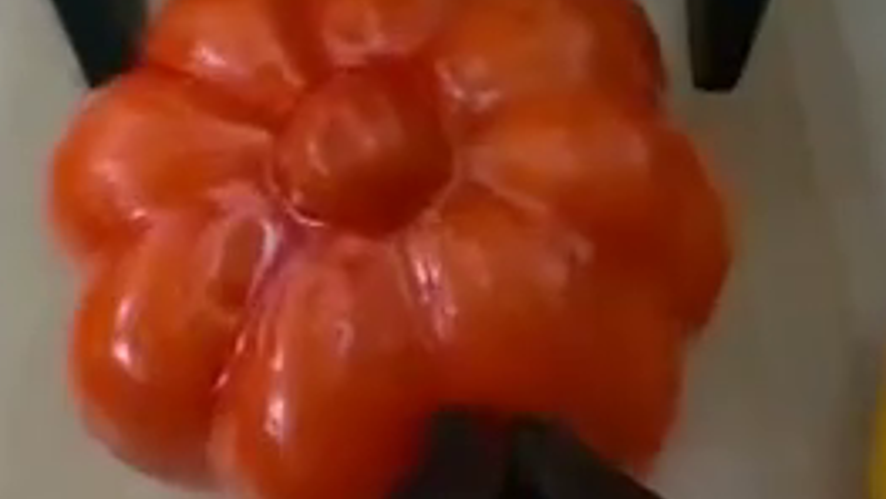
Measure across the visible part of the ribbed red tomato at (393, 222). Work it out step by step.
True size ≈ 6.7 cm
Endpoints: (80, 309), (688, 142)
Size in the image = √((688 − 80)² + (309 − 142)²) = 631 px
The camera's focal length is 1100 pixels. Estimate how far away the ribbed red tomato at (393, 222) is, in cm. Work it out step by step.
Distance = focal length × true size ÷ size in the image = 1100 × 6.7 ÷ 631 = 11.7 cm
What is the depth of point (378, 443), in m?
0.107
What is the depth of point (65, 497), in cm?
16.5
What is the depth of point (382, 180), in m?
0.111
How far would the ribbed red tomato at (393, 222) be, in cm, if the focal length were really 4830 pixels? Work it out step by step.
Distance = focal length × true size ÷ size in the image = 4830 × 6.7 ÷ 631 = 51.3 cm
